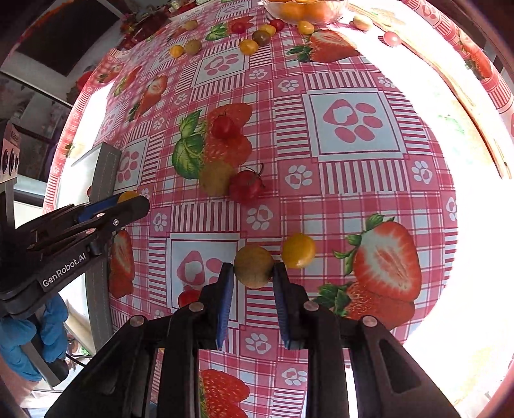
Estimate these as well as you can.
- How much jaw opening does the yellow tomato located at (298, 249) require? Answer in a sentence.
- The physical width of the yellow tomato located at (298, 249) comes out to 0.8 inches.
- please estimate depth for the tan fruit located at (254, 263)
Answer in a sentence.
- The distance from the camera to the tan fruit located at (254, 263) comes out to 4.4 inches.
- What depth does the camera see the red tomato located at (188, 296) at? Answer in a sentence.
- In camera coordinates, the red tomato located at (188, 296) has a depth of 5.5 inches.
